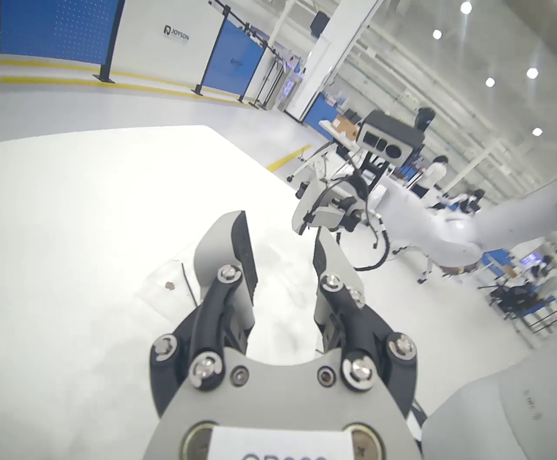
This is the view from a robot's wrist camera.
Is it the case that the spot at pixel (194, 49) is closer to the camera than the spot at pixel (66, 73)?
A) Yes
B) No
B
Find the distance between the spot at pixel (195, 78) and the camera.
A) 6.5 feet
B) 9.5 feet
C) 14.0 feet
B
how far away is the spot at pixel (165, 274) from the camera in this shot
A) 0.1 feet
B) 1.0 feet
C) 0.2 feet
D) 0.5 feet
B
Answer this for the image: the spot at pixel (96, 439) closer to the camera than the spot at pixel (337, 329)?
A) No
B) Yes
A
